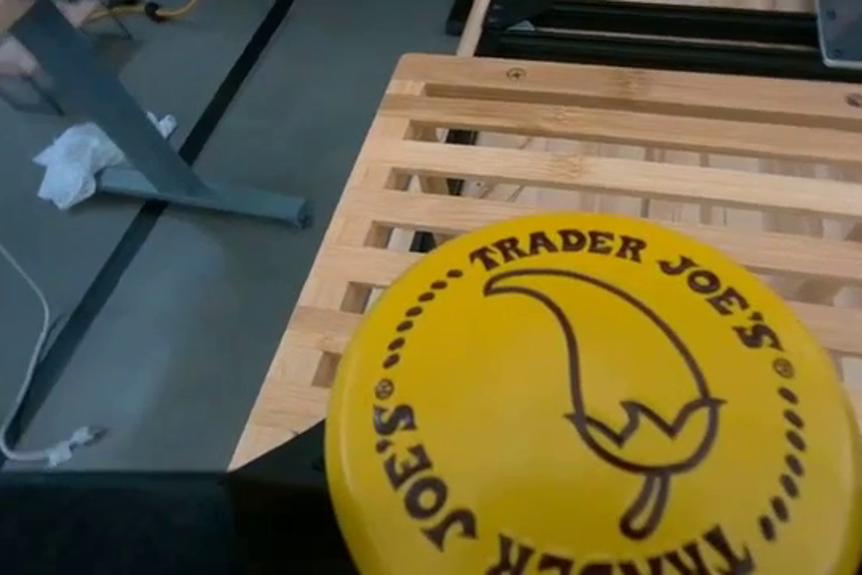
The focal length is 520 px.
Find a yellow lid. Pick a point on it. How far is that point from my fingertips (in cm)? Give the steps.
Where the fingertips would meet: pixel (530, 384), depth ≈ 11.0 cm
Yellow lid: pixel (593, 425), depth ≈ 5.9 cm
Forward = object depth - fingertip depth = 5.9 - 11.0 = -5.1 cm
Right of the fingertips ≈ 0.2 cm
Down from the fingertips ≈ -0.4 cm
Straight-line distance = √(forward² + right² + down²) = √((-5.1)² + 0.2² + (-0.4)²) = 5.1 cm
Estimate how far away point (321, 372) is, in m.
0.173
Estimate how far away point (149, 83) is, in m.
2.096
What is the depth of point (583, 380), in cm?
6.2
